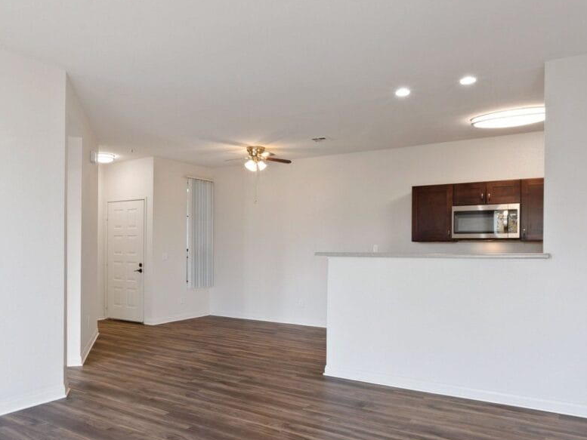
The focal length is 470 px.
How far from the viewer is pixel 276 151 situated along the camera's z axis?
7364 millimetres

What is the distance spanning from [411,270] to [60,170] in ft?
10.7

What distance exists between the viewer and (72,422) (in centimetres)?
320

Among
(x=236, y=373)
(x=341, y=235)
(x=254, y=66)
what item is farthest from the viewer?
(x=341, y=235)

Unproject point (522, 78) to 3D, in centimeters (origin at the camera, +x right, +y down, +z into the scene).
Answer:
(194, -120, 443)

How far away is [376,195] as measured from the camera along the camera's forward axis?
24.1 feet

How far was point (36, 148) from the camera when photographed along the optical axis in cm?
366

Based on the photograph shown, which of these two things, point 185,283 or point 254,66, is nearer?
point 254,66

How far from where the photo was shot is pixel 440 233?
21.1ft

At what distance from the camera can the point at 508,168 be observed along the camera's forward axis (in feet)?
21.3

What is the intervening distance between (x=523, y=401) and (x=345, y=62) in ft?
10.3

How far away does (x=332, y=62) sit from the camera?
12.9ft

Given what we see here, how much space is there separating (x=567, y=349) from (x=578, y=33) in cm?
234

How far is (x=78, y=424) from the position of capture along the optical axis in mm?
3167

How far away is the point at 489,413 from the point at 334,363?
1.50 meters

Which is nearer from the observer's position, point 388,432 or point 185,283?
point 388,432

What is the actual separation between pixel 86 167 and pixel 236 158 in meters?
2.92

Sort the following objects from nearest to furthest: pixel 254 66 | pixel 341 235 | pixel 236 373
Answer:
1. pixel 254 66
2. pixel 236 373
3. pixel 341 235

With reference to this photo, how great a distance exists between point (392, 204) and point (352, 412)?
4014 millimetres

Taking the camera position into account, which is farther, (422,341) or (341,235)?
(341,235)

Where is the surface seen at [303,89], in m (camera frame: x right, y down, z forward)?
(0.06, -1.21, 4.55)

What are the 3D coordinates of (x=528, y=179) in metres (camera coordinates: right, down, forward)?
(2.74, -0.45, 6.00)

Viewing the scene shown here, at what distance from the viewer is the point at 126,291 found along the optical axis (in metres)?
7.64
